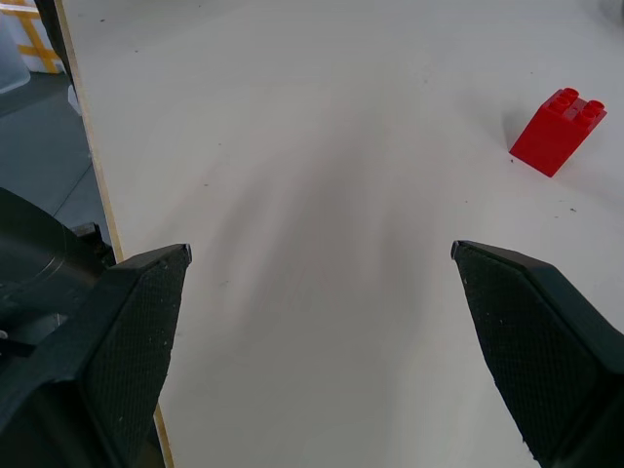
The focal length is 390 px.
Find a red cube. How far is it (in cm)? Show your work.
Pixel: (557, 130)
Edge pixels: (536, 112), (578, 147)
Apparent span = √((578 - 536)² + (147 - 112)²) = 55 px
Real span ≈ 3.1 cm
Depth = focal length × real span / apparent span = 390 × 3.1 / 55 = 22.0 cm
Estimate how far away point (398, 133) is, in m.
0.256
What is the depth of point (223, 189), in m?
0.213
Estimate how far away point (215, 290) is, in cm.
17.5
